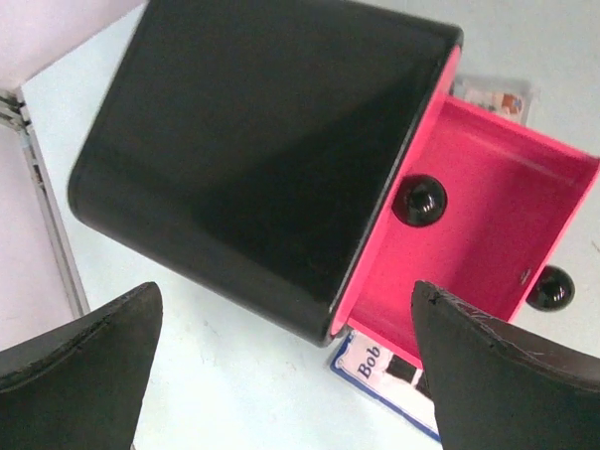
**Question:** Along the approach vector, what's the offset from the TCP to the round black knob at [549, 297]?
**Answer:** 0.060 metres.

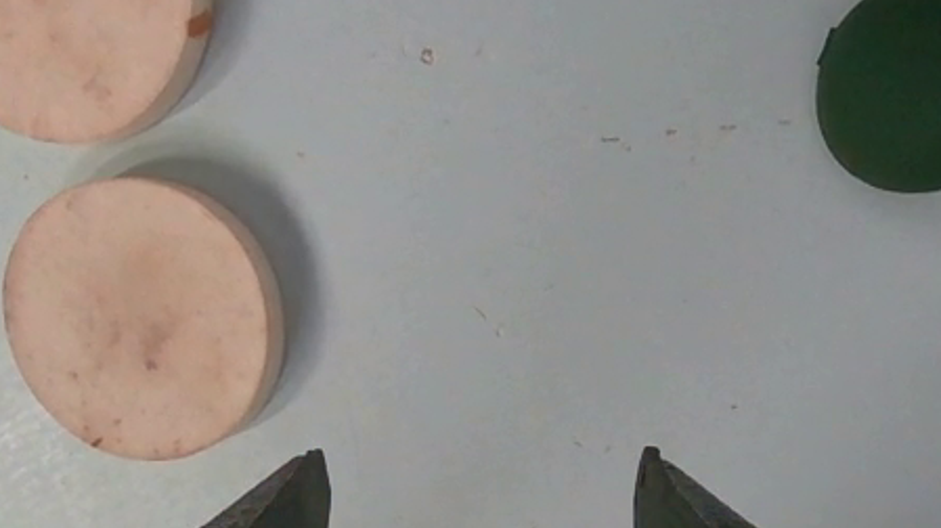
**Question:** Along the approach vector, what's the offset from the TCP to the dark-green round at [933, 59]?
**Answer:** 0.113 metres.

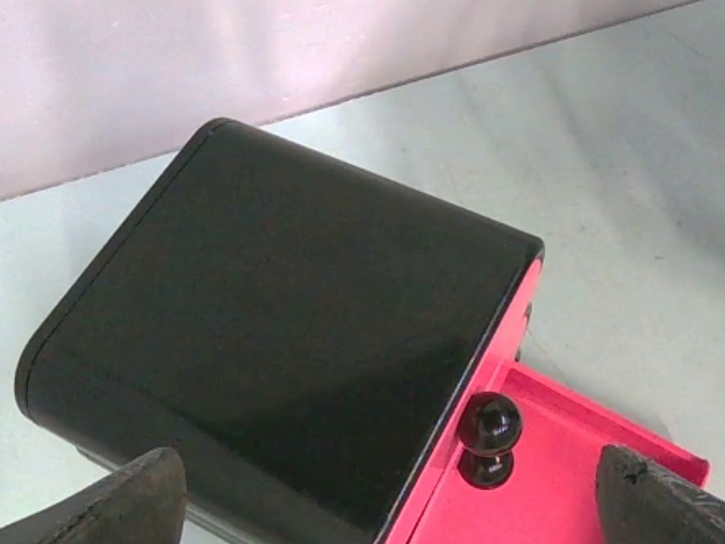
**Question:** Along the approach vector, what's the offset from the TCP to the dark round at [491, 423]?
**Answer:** 0.108 metres.

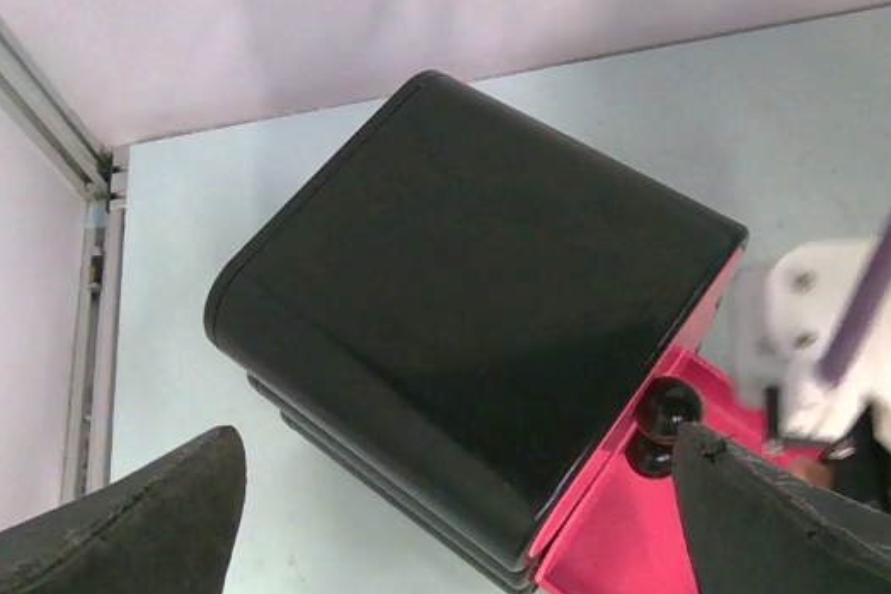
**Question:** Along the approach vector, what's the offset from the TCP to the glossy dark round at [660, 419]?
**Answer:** 0.107 metres.

